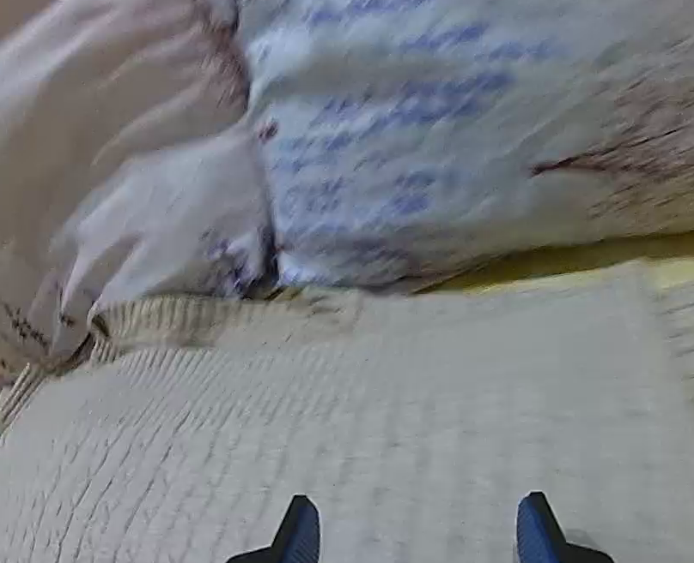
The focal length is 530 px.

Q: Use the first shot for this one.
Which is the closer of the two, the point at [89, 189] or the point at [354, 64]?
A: the point at [354, 64]
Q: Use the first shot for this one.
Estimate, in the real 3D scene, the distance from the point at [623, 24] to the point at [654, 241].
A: approx. 117 millimeters
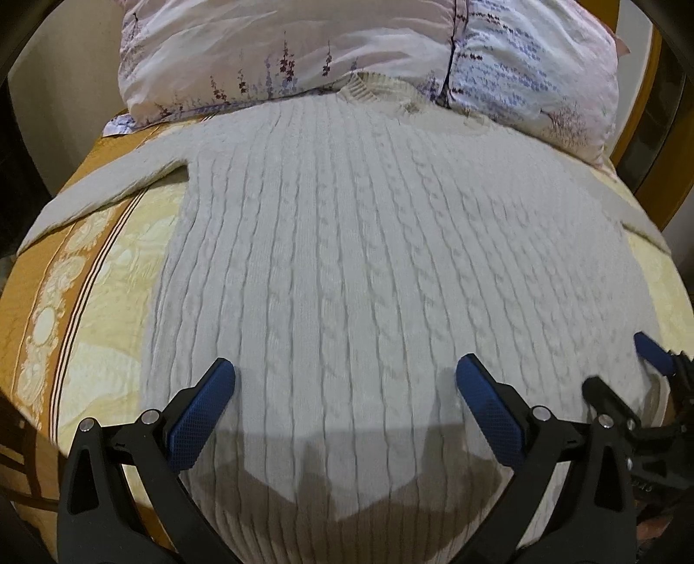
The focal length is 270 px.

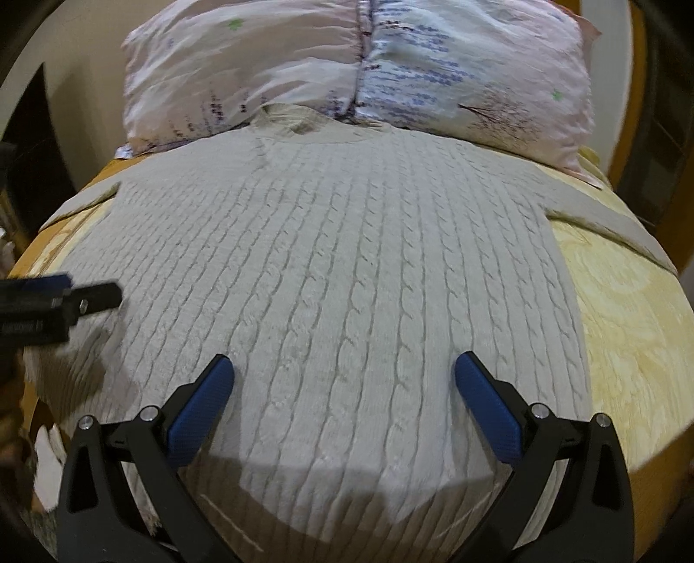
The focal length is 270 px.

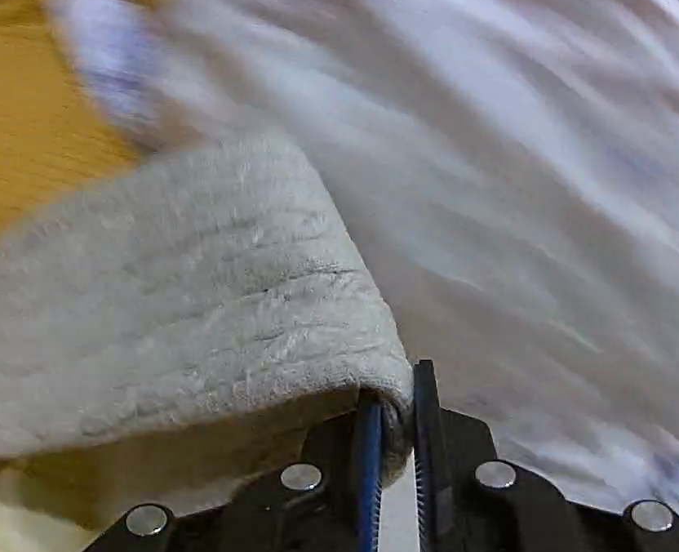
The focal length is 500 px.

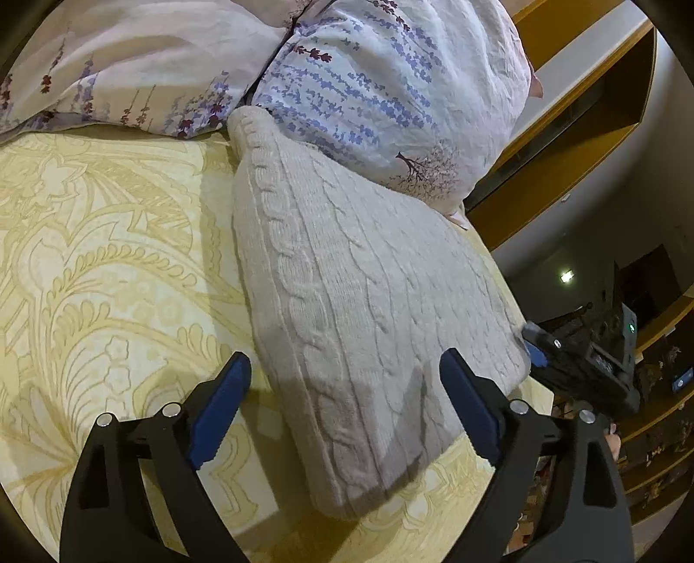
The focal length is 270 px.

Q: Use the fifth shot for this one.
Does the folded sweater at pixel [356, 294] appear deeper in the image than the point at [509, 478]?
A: yes
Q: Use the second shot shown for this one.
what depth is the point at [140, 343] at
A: approx. 114 millimeters
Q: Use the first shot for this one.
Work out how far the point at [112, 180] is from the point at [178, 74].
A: approx. 80 millimeters
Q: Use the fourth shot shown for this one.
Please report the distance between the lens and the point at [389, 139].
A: approx. 256 millimeters
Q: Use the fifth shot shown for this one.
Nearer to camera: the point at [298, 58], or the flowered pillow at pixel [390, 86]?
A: the point at [298, 58]
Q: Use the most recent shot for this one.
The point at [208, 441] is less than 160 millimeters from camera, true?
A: yes
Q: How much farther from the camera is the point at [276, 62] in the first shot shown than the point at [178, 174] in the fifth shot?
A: 107 millimeters
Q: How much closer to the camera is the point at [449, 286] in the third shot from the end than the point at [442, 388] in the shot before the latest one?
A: 184 millimeters
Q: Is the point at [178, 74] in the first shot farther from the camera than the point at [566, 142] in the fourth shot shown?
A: yes
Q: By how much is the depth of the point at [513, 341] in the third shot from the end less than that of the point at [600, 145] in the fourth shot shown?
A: 113 millimeters
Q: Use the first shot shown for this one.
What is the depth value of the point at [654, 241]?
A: approx. 240 millimeters
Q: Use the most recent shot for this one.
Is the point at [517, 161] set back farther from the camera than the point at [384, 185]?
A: yes
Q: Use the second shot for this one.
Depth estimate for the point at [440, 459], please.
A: approx. 91 millimeters
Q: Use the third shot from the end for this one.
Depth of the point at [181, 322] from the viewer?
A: approx. 129 millimeters
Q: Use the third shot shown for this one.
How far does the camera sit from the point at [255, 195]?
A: approx. 219 millimeters
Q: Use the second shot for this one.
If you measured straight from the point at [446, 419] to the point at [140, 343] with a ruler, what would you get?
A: approx. 162 millimeters
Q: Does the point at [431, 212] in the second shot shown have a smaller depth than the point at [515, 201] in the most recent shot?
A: yes
